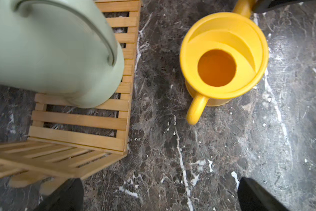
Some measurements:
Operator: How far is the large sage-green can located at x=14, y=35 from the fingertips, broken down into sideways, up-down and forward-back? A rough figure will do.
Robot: Left by 12 cm, up by 6 cm and forward by 8 cm.
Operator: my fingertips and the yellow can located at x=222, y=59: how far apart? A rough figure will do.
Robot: 15 cm.
